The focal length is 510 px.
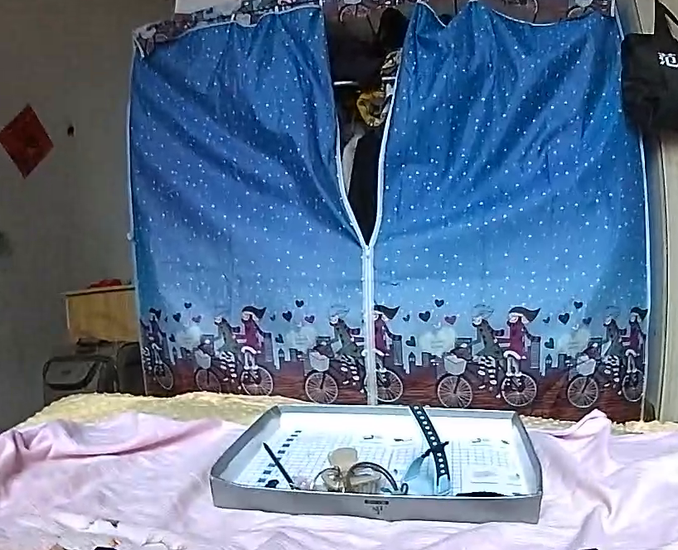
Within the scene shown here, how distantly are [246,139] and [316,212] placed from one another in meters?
0.317

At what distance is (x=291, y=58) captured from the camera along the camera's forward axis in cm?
143.5

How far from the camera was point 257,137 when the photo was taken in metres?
1.448

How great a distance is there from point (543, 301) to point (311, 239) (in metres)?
0.634

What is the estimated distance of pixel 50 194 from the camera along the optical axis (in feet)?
8.459

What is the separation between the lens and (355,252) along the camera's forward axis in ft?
4.480

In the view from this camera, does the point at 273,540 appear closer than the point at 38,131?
Yes

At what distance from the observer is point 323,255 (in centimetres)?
138.6

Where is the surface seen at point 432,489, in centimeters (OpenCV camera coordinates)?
(9.6, 21.5, 47.8)

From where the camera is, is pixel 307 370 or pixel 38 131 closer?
pixel 307 370

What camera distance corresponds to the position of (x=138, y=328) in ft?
5.130

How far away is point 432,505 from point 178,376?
1230mm

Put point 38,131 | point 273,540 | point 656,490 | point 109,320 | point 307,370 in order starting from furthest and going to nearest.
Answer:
1. point 38,131
2. point 109,320
3. point 307,370
4. point 656,490
5. point 273,540

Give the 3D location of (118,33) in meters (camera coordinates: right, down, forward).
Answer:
(-1.535, -1.839, 3.146)

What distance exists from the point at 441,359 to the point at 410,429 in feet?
2.100

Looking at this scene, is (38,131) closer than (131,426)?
No

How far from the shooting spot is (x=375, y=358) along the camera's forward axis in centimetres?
134.3

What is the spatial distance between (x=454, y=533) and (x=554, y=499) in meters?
0.143

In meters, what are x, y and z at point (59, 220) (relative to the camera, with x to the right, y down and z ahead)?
(-1.588, -0.399, 2.629)

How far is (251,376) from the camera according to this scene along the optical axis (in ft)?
4.730

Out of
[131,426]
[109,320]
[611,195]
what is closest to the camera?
[131,426]

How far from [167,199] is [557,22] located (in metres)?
1.285

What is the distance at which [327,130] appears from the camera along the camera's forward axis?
55.94 inches
